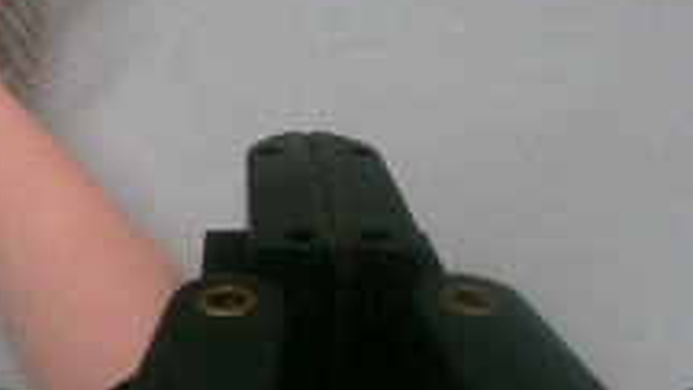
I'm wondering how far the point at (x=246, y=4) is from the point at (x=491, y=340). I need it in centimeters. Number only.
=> 12.8
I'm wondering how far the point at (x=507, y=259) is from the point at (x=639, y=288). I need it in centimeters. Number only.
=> 2.3
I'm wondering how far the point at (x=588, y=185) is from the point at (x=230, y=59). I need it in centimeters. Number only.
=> 8.4
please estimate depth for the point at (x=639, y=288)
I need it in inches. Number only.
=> 5.1
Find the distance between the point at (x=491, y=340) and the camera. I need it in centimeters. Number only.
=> 7.3
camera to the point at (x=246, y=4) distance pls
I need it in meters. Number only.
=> 0.177
